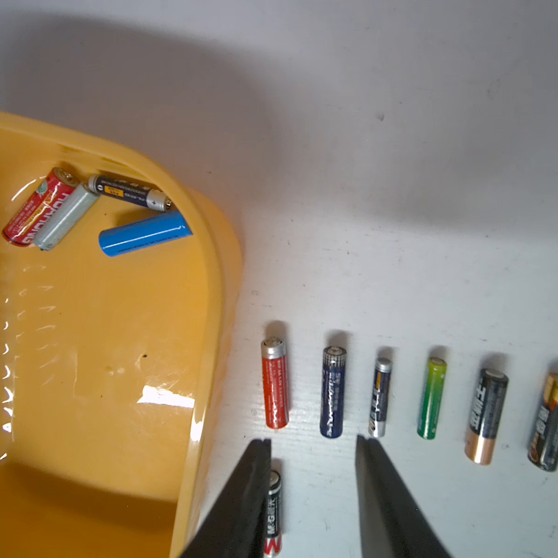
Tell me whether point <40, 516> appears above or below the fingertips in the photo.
Point <40, 516> appears below the fingertips in the photo.

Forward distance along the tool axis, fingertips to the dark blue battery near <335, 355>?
Around 7.2 cm to go.

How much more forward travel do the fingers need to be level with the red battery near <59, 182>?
Roughly 10.3 cm.

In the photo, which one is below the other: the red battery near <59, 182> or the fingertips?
In the photo, the fingertips are below the red battery near <59, 182>.

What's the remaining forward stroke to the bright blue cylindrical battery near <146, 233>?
The bright blue cylindrical battery near <146, 233> is 9.3 cm ahead.

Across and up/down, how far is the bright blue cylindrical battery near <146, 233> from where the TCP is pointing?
Translate 8.6 cm left and 3.4 cm up.

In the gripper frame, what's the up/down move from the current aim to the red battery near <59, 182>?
About 5.6 cm up.

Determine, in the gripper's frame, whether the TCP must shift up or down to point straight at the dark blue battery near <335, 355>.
In gripper coordinates, the vertical direction toward the dark blue battery near <335, 355> is down.

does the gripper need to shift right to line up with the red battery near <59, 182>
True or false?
False

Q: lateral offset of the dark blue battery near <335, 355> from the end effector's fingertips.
1.4 cm right, roughly.

